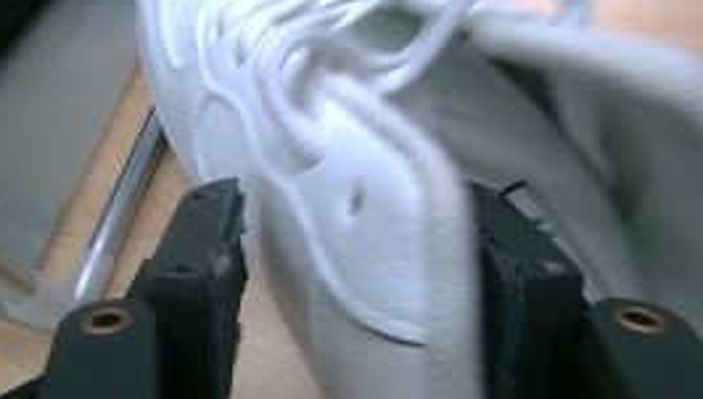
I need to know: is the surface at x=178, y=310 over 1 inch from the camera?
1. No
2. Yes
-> 2. Yes
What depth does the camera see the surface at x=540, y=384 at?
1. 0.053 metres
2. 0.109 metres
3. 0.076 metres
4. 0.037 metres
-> 3. 0.076 metres
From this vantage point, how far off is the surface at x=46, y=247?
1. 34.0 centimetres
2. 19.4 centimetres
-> 2. 19.4 centimetres
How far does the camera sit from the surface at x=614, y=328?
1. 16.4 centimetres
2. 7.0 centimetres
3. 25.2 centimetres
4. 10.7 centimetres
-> 2. 7.0 centimetres
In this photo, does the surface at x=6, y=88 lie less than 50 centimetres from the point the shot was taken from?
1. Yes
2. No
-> 1. Yes
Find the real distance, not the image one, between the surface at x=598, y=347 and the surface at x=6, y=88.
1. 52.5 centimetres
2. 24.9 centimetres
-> 2. 24.9 centimetres
